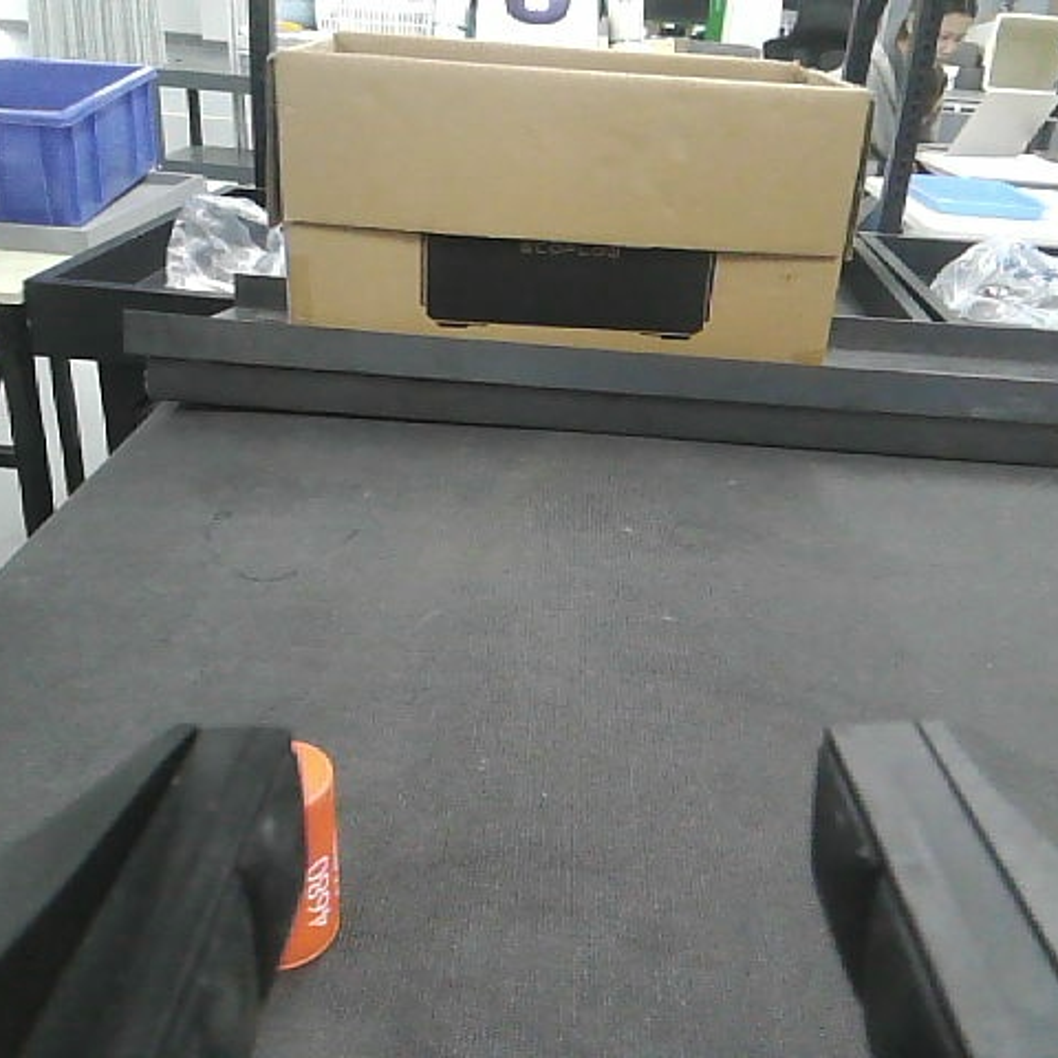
### Is the blue bin at pixel <47, 137> neither left of the centre nor in the exact middle of the photo? Return JSON.
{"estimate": "no"}

### Compared with the spot now at the image centre, does the blue bin at pixel <47, 137> slip out of the picture earlier or later when the camera turns left? Return JSON.
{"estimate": "later"}

